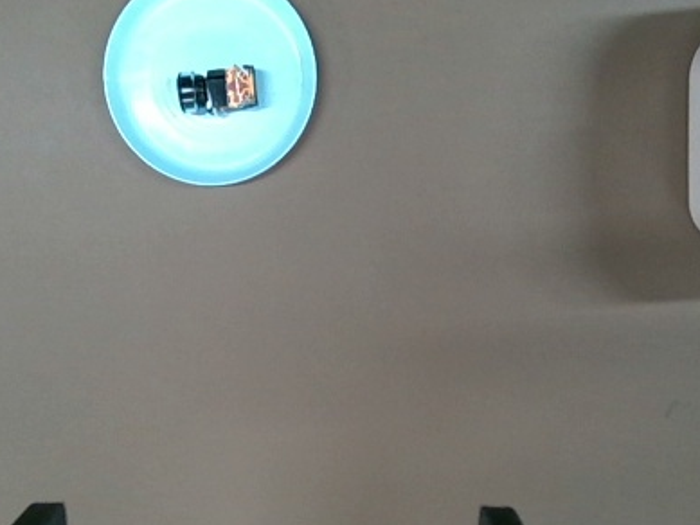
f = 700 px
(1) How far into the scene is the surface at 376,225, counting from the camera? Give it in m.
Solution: 0.642 m.
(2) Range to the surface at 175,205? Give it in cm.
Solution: 63.3 cm.
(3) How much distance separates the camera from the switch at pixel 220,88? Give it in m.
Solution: 0.591 m.
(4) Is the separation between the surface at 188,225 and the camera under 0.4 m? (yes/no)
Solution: No.
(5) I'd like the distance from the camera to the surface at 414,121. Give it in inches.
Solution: 24.8 in.
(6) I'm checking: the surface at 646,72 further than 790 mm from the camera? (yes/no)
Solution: No.
